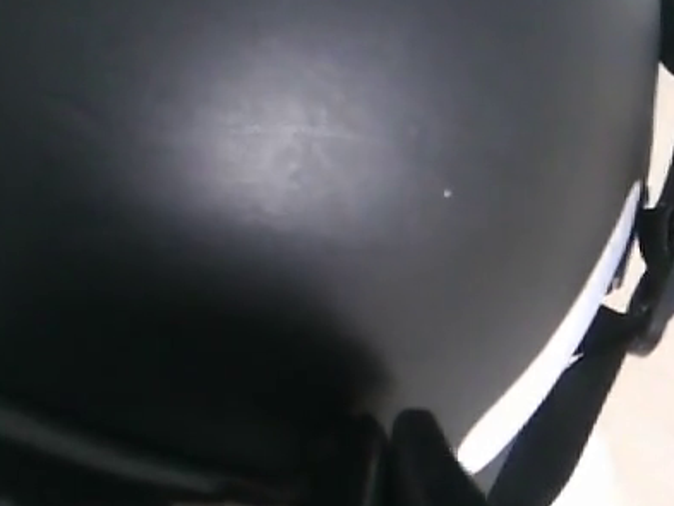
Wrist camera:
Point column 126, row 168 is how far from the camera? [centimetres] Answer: The depth is 9.4 cm.
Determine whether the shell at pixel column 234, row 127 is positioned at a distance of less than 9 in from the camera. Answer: Yes.
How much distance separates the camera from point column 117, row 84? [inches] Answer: Close to 3.6 in.
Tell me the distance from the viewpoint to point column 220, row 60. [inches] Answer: Around 3.8 in.
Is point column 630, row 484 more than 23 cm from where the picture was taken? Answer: Yes.
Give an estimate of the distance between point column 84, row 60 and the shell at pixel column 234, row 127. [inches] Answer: It comes to 0.7 in.
